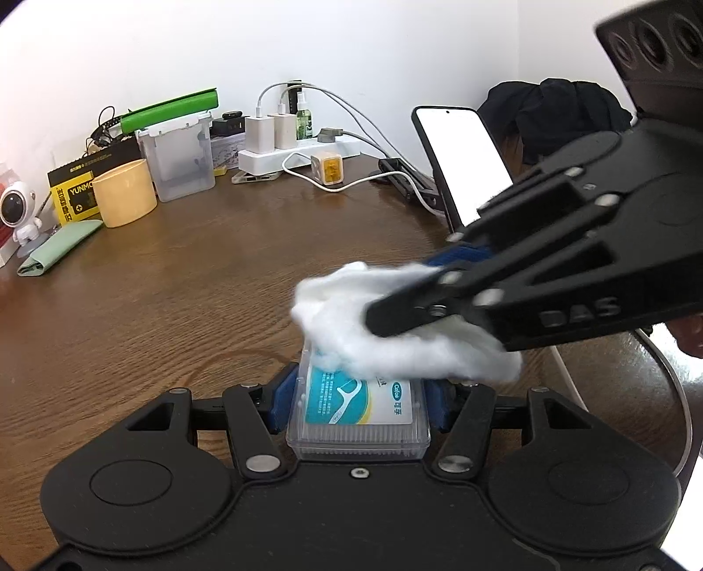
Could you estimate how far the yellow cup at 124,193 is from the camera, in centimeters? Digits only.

34.3

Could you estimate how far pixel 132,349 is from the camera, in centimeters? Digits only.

17.8

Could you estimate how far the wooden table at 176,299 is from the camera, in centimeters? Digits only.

22.4

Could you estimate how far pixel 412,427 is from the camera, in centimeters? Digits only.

10.3

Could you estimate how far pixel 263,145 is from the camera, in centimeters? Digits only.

42.5

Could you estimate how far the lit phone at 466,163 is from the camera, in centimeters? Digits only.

24.5

